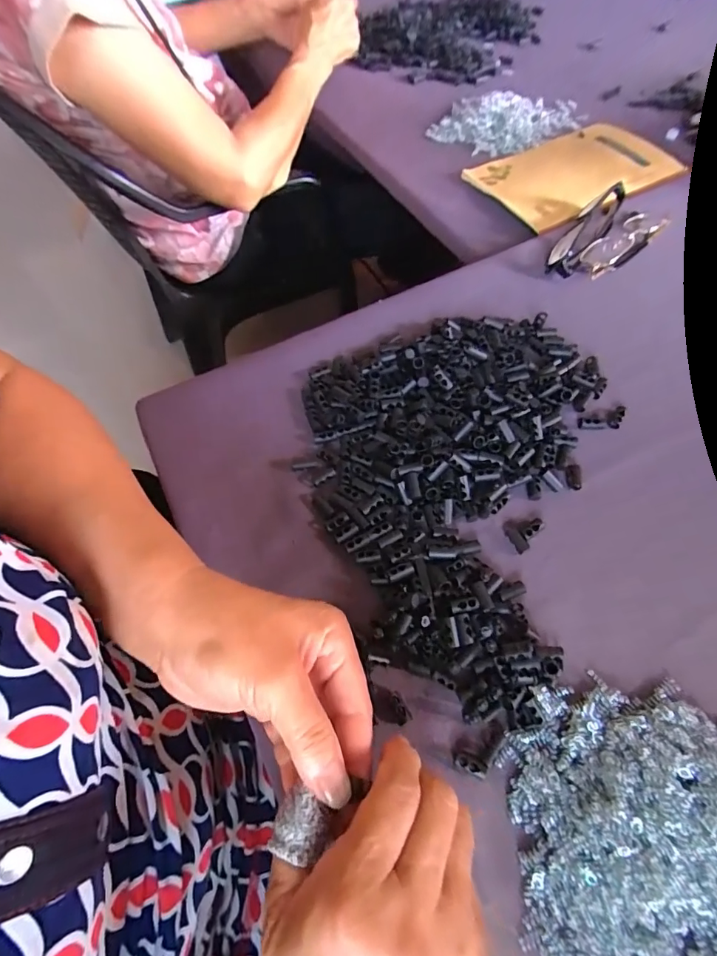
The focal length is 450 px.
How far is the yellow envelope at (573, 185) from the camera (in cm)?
52.1
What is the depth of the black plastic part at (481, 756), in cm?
25.5
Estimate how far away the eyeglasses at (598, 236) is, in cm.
43.5
